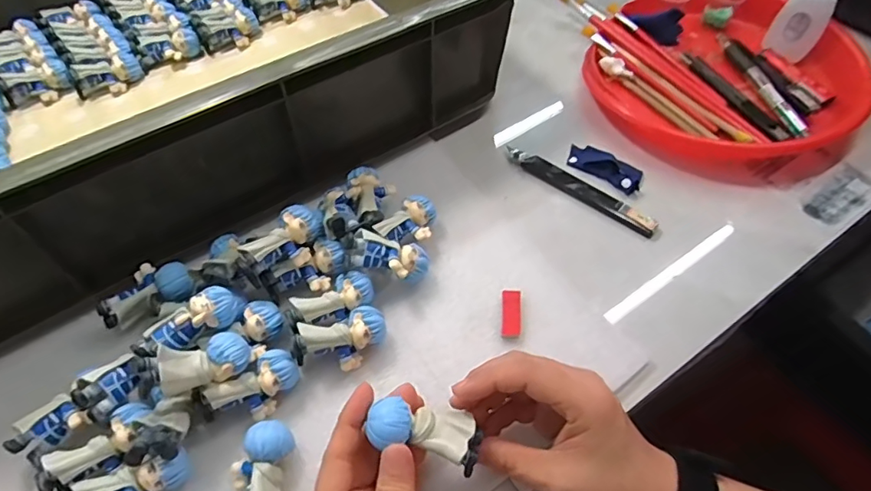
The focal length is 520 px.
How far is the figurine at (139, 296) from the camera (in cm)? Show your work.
Edges: (100, 316), (187, 267)
Real size ≈ 7.1 cm
Size in the image = √((187 - 100)² + (316 - 267)²) = 100 px
Distance from the camera = focal length · real size / size in the image = 520 · 7.1 / 100 = 36.9 cm
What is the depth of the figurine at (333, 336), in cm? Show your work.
Edges: (291, 352), (386, 327)
Real size ≈ 6.5 cm
Size in the image = √((386 - 291)² + (352 - 327)²) = 98 px
Distance from the camera = focal length · real size / size in the image = 520 · 6.5 / 98 = 34.5 cm
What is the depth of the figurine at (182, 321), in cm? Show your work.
Edges: (142, 356), (237, 293)
Real size ≈ 7.2 cm
Size in the image = √((237 - 142)² + (356 - 293)²) = 114 px
Distance from the camera = focal length · real size / size in the image = 520 · 7.2 / 114 = 32.8 cm
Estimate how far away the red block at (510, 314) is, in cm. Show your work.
Edges: (511, 289), (511, 339)
Real size ≈ 3.5 cm
Size in the image = 339 - 289 = 50 px
Distance from the camera = focal length · real size / size in the image = 520 · 3.5 / 50 = 36.4 cm
